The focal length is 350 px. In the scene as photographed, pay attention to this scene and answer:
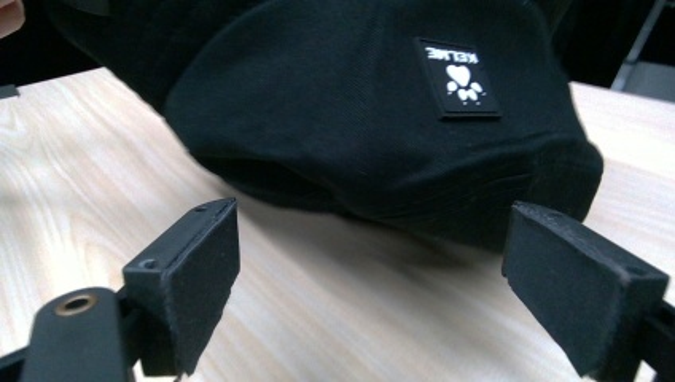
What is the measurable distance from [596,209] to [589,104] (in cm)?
18.9

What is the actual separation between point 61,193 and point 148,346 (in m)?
0.293

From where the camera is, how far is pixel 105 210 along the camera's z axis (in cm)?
26.6

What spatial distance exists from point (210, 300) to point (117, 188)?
0.860 ft

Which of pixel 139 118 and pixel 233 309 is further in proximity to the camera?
pixel 139 118

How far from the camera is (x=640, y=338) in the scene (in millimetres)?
63

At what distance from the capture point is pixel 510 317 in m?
0.185

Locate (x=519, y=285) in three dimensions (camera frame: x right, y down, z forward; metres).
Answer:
(0.049, 0.025, 0.091)

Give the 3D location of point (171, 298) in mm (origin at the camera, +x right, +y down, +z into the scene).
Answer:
(-30, 19, 63)

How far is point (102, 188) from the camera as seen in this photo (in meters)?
0.288

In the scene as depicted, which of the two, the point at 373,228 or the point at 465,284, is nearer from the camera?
the point at 465,284

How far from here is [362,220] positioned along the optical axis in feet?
0.812

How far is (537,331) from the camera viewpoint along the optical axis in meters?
0.179

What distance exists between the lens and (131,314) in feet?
0.204

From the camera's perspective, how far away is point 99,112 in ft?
1.331

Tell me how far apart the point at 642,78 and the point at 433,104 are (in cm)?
140.0

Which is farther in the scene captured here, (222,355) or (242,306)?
(242,306)

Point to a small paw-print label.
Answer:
[457,77]
